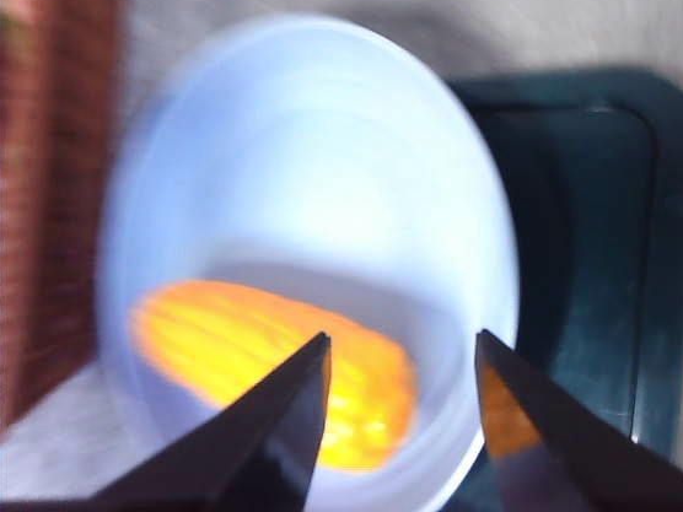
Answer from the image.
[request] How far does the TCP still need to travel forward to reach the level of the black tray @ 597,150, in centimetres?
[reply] 6 centimetres.
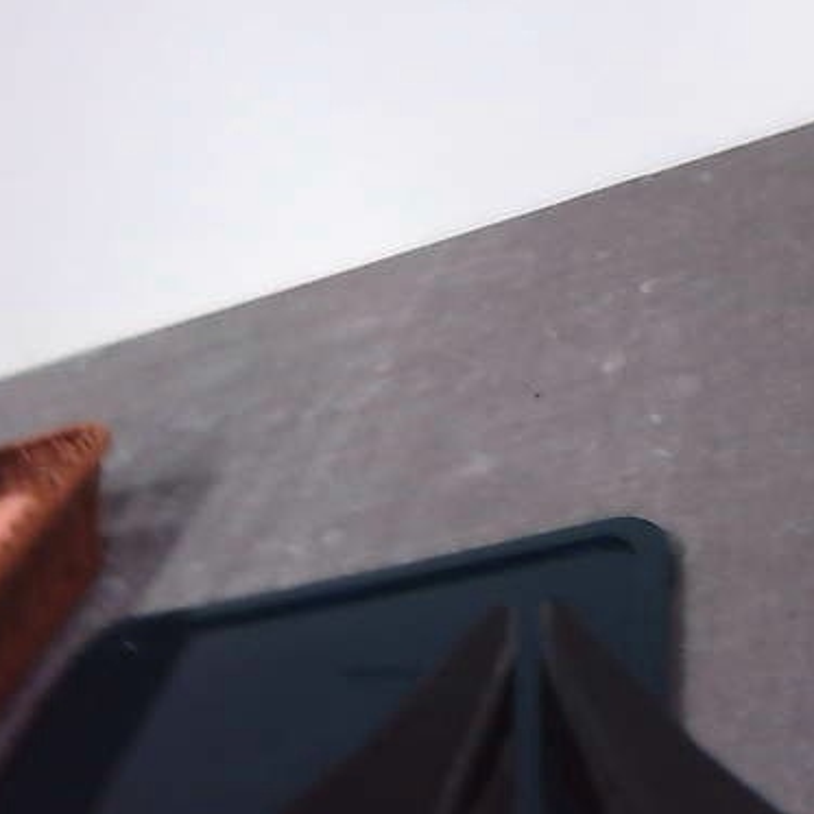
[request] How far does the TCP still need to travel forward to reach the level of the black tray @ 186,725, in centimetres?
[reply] 20 centimetres.
